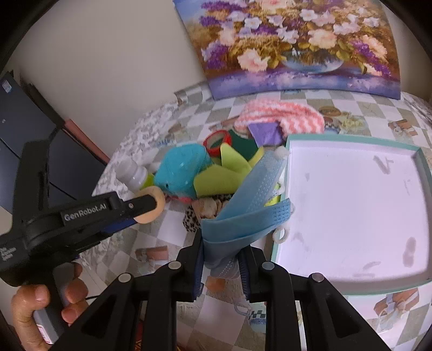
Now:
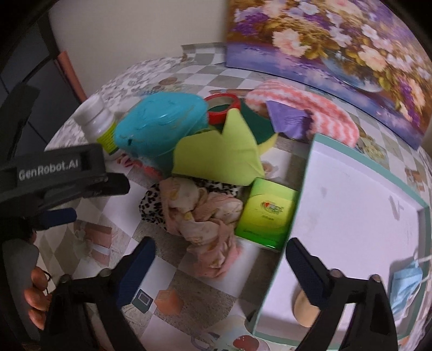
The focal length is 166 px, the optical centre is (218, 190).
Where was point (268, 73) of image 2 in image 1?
[248, 93]
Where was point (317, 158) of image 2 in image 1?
[296, 152]
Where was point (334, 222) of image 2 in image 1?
[320, 195]
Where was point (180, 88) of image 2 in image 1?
[186, 132]
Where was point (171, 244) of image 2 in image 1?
hidden
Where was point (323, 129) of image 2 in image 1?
[292, 130]
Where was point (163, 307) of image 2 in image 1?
[211, 288]
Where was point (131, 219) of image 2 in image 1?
[179, 234]
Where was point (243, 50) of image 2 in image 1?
[222, 82]
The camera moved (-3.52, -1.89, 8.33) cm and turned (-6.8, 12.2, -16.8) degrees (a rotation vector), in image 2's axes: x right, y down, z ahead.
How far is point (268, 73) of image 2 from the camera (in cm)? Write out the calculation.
In image 1: (248, 93)
Lens distortion: too large to triangulate
Estimated depth ≈ 31.3 cm
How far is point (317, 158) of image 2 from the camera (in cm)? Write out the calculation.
In image 1: (296, 152)
Lens distortion: too large to triangulate
Estimated depth ≈ 19.1 cm
